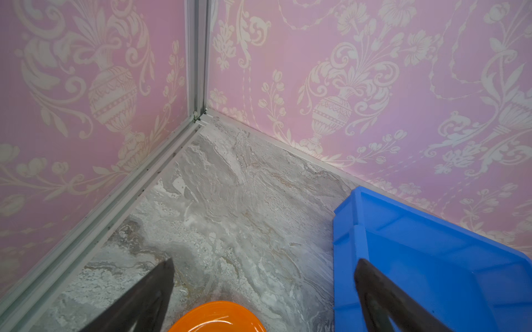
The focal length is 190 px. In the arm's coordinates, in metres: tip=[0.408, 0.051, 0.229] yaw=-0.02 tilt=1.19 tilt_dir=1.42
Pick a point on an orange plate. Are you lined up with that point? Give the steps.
Orange plate: at (220, 316)
Going straight down, the gripper lands at: (214, 305)
Gap right in the picture ~ 0.010 m
Gap up in the picture ~ -0.011 m
Picture right, in the arm's axes = (cos(yaw), sin(yaw)) = (cos(-0.02), sin(-0.02)) = (1.000, -0.020)
Picture up, in the arm's axes = (-sin(yaw), cos(yaw)) = (0.020, 1.000)
Move = gap right * picture right + gap up * picture up = 0.010 * (1.000, -0.020) + (-0.011) * (0.020, 1.000) = (0.010, -0.011) m
New position = tip + move = (0.408, 0.051) + (0.010, -0.011) = (0.418, 0.040) m
Distance to move = sqrt(0.010**2 + (-0.011)**2) = 0.015 m
Lined up (within 0.02 m)? 0.015 < 0.02, so yes
